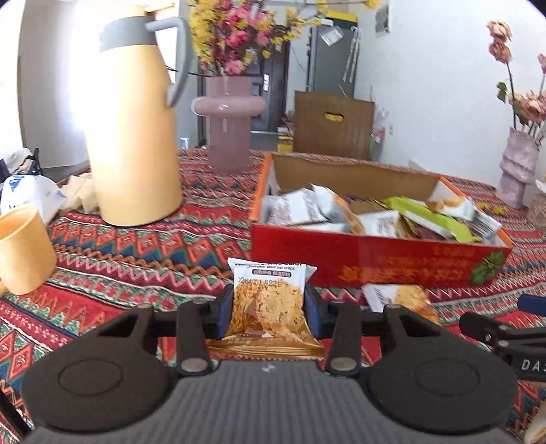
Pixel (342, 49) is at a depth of 2.36 meters.
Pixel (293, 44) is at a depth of 3.66 meters.
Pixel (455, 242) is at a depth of 0.20 meters.
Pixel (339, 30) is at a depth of 2.23 meters.
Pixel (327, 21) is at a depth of 2.19 meters.
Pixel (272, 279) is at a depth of 0.15 meters.
